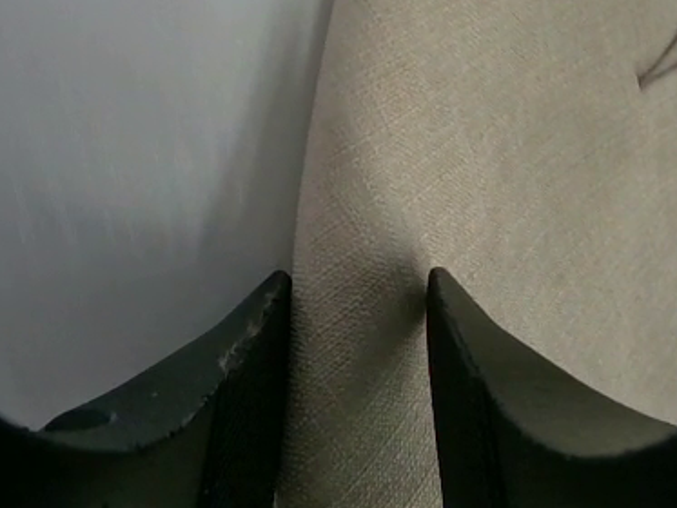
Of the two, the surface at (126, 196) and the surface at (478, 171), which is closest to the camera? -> surface at (126, 196)
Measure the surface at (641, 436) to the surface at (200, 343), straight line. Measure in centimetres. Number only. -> 6.2
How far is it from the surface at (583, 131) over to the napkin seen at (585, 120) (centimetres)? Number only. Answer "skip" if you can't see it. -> 0.3
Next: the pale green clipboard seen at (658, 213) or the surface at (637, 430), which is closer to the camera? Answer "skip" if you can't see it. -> skip
